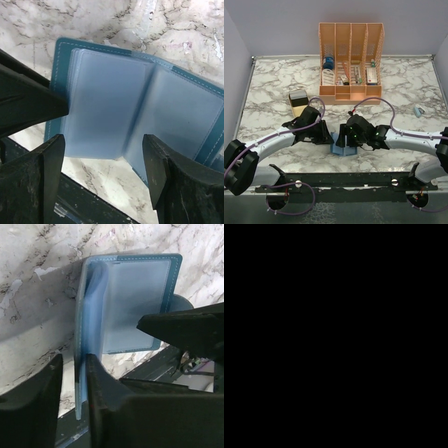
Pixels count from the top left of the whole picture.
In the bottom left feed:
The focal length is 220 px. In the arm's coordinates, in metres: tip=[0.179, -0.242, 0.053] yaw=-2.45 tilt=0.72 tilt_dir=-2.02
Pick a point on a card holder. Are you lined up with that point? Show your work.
Card holder: pixel (131, 303)
Going straight down, the gripper lands at: (74, 358)
Gap right in the picture ≈ 0.080 m
Gap up in the picture ≈ 0.008 m
Picture right, in the arm's axes = (cos(yaw), sin(yaw)) = (cos(-2.45), sin(-2.45)) = (-0.770, -0.638)
Picture up, in the arm's axes = (-sin(yaw), cos(yaw)) = (0.638, -0.770)
Move = gap right · picture right + gap up · picture up = 0.080 · (-0.770, -0.638) + 0.008 · (0.638, -0.770) = (-0.056, -0.057) m
New position = tip + move = (0.179, -0.242) + (-0.056, -0.057) = (0.123, -0.299) m
Length of the move = √((-0.056)² + (-0.057)²) = 0.080 m
Lined up (within 0.02 m)? 0.080 ≥ 0.02, so no
